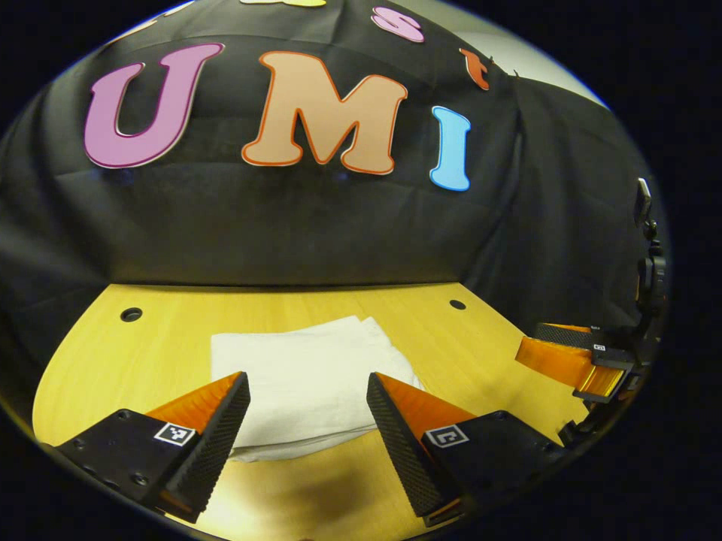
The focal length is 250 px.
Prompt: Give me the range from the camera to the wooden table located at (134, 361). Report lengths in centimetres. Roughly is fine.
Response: From the lens, the wooden table located at (134, 361) is about 22 centimetres away.

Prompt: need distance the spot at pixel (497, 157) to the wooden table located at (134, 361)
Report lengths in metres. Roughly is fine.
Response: A straight line from the spot at pixel (497, 157) to the wooden table located at (134, 361) would be 1.04 metres long.

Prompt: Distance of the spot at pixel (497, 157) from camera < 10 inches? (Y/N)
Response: N

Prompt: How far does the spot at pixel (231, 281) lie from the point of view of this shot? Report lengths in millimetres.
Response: In this image, the depth of the spot at pixel (231, 281) is roughly 483 millimetres.

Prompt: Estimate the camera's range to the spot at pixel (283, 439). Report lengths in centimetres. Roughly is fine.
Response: The spot at pixel (283, 439) lies at roughly 21 centimetres from the camera.

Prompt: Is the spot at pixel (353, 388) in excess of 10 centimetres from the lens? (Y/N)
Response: Y

